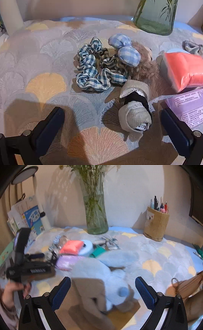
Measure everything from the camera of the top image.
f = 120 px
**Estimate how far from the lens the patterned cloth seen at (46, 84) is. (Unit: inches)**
approximately 5.3 in

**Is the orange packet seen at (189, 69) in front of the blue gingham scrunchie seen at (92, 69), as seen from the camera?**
yes

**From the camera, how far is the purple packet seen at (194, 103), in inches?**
approximately 3.6 in

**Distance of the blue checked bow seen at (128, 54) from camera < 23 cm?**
yes

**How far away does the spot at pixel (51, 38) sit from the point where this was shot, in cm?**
approximately 18.2 cm

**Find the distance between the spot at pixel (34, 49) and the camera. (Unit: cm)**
approximately 16.4 cm

